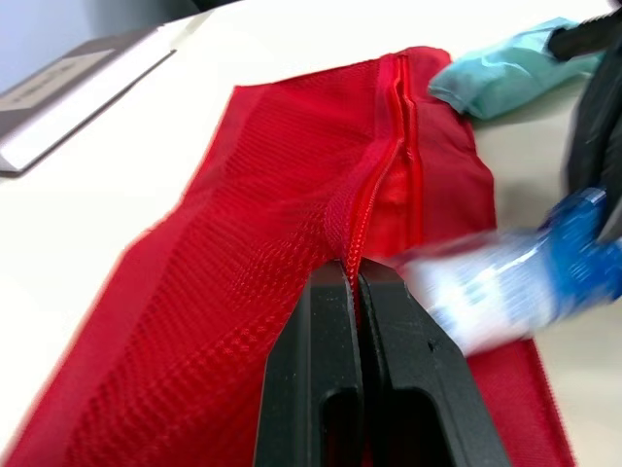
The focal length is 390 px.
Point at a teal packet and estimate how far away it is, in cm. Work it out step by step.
Pixel: (493, 80)
Opposite edges: (502, 43), (527, 102)
Span in pixels = √((527 - 502)² + (102 - 43)²) = 64 px
Real span ≈ 3.5 cm
Distance from the camera = focal length · real span / span in pixels = 390 · 3.5 / 64 = 21.3 cm
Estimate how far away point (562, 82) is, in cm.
22.0
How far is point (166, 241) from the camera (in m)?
0.214
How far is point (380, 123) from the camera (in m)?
0.223
